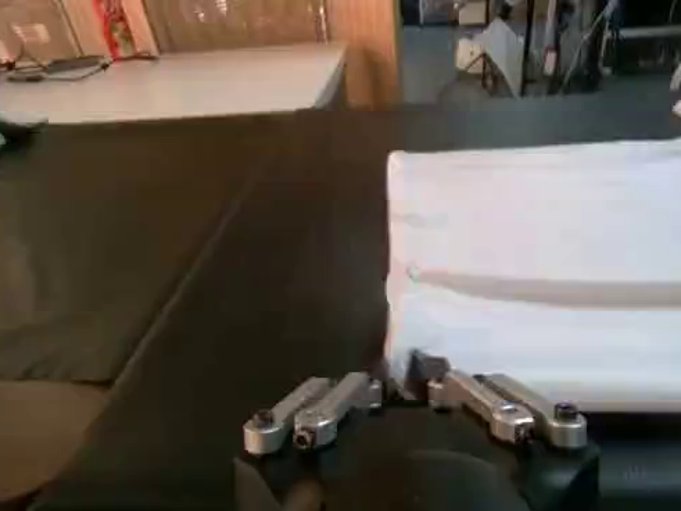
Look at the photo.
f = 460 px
1. is the point at [210, 489] closer than 50 centimetres to the camera
Yep.
2. Say the depth of the point at [551, 296]. No need to be exact.
27 centimetres from the camera.
3. With the point at [17, 254] as zero, what's the depth of the point at [418, 63]? No need to be exact.
by 405 centimetres
